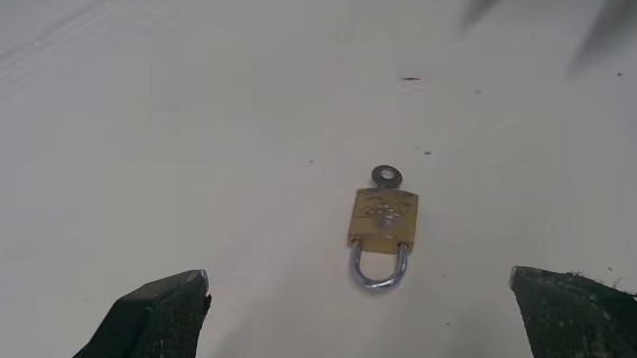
> Estimate the small brass padlock @ (382, 228)'s real width, not how big it looks in the image.
0.9 inches
